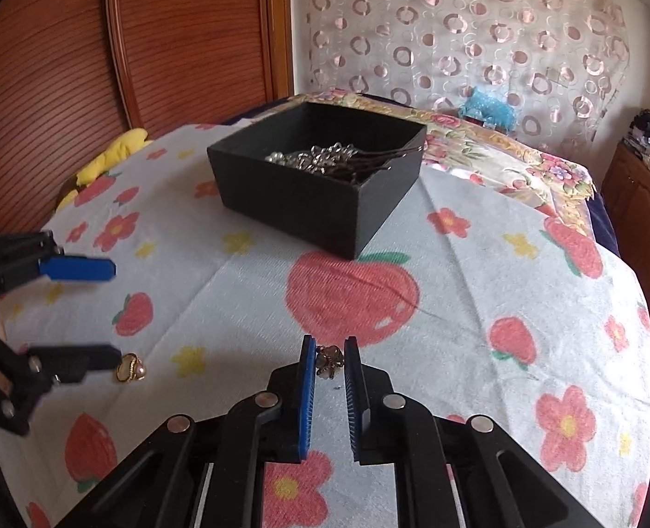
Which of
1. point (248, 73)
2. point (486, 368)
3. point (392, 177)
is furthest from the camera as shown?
point (248, 73)

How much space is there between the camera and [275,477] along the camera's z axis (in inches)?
3.92

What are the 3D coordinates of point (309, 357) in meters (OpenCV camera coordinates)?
(-0.006, 0.035, 0.102)

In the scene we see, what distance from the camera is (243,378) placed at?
0.133 metres

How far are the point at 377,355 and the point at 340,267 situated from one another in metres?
0.064

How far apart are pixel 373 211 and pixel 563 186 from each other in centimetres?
113.4

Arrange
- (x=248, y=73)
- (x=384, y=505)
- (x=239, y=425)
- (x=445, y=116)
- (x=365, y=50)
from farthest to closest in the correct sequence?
(x=365, y=50) > (x=445, y=116) > (x=248, y=73) > (x=384, y=505) > (x=239, y=425)

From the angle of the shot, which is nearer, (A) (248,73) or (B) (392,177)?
(B) (392,177)

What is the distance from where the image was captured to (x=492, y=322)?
0.149 metres

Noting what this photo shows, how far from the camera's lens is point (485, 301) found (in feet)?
0.523

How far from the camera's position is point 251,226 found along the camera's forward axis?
21.2 centimetres

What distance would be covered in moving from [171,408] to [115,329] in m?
0.076

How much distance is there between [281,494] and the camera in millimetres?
94

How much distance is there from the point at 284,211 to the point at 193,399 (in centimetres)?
12.9

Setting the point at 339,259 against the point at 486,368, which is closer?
the point at 486,368

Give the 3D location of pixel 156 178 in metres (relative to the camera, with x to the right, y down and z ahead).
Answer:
(-0.200, -0.103, 0.285)

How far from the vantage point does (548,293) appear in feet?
0.525

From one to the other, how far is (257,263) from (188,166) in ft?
0.648

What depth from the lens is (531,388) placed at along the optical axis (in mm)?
118

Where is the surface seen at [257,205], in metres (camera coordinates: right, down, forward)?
(-0.049, -0.043, 0.202)

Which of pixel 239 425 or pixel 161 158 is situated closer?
pixel 239 425

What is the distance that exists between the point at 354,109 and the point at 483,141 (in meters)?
1.052

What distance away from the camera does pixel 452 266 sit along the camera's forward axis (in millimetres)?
180
